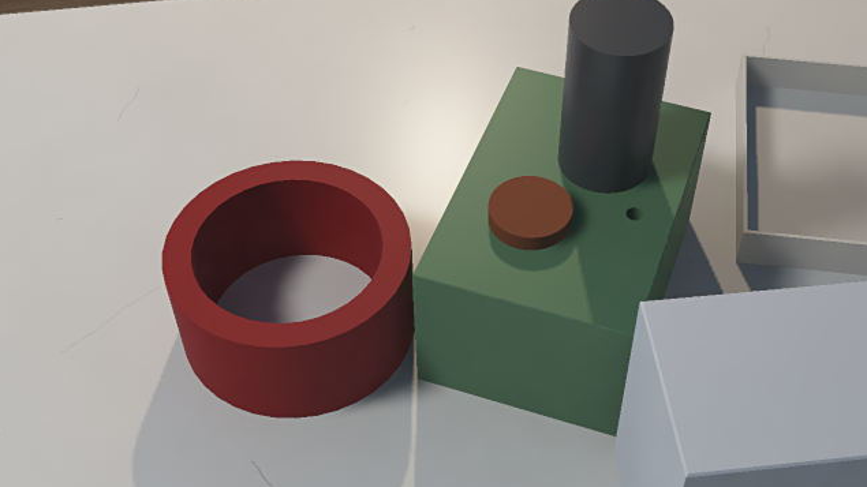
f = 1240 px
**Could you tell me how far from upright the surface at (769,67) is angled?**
0°

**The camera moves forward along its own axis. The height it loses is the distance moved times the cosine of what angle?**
41°

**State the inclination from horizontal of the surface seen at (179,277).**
0°

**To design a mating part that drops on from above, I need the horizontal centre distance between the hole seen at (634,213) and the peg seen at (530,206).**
41 mm

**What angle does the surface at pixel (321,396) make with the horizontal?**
90°

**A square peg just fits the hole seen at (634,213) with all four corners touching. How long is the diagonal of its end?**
7 mm

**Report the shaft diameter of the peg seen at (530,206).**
32 mm

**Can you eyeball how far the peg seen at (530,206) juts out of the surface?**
7 mm

